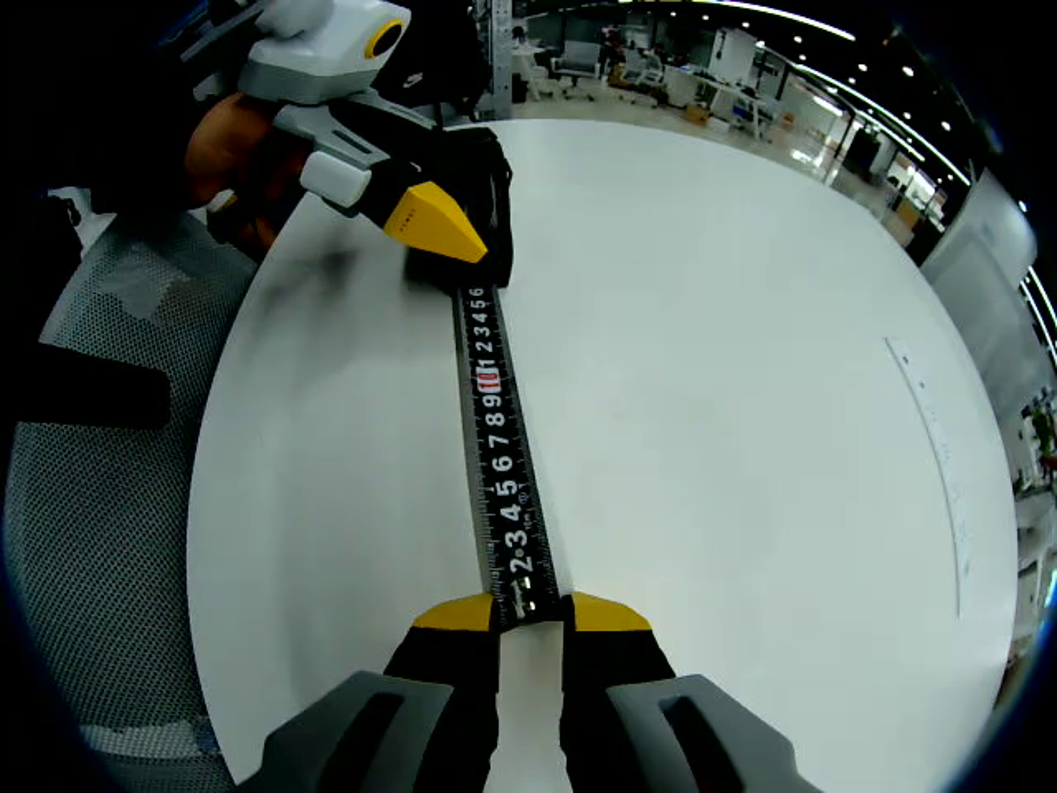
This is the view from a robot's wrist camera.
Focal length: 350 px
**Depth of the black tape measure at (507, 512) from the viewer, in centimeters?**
About 11.9 cm

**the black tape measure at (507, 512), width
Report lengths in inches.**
About 0.9 in

